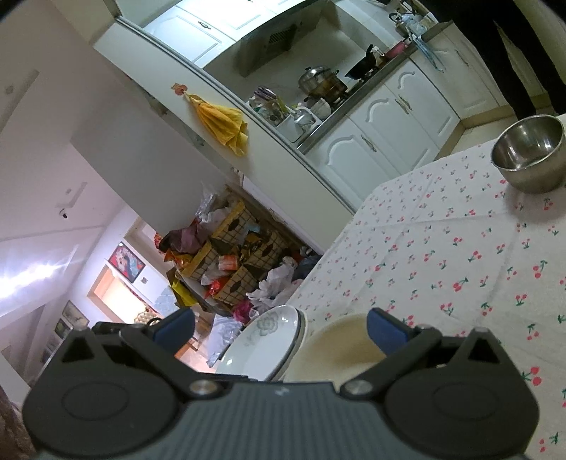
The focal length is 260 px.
Question: what is distance between the surface at (367, 295) and the surface at (59, 203)
Answer in m. Format: JSON
Answer: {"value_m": 2.660}

Question: How much distance lies between the surface at (81, 232) and the surface at (449, 187), point to point (m)? Format: JSON
Answer: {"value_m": 3.331}

Question: which one is more distant the surface at (81, 232) or the surface at (449, 187)
Format: JSON
Answer: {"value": "surface at (81, 232)"}

Question: From the camera, how far is the surface at (139, 63) (m)? Format: JSON
Answer: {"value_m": 0.827}

Question: What is the true 3D distance from the surface at (85, 127) to the surface at (87, 79) (m)? Format: JSON
Answer: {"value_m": 0.388}

Question: Let me know the depth of the surface at (85, 127). Answer in m. Format: JSON
Answer: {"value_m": 1.373}

Question: Distance from camera to the surface at (87, 79) minus distance to the surface at (367, 295): what is it (m)? Format: JSON
Answer: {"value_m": 0.793}

